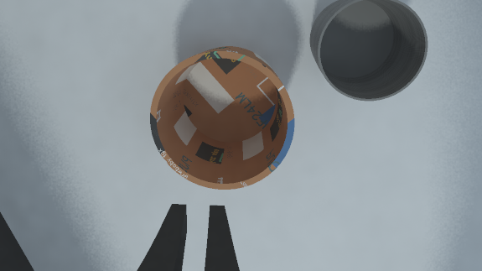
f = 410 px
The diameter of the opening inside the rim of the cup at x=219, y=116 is 84 mm.
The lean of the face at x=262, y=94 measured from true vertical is 90 degrees.
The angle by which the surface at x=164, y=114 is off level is 85 degrees.
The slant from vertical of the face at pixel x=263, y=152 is 5 degrees.
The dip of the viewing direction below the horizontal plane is 70 degrees.
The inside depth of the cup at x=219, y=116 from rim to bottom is 62 mm.
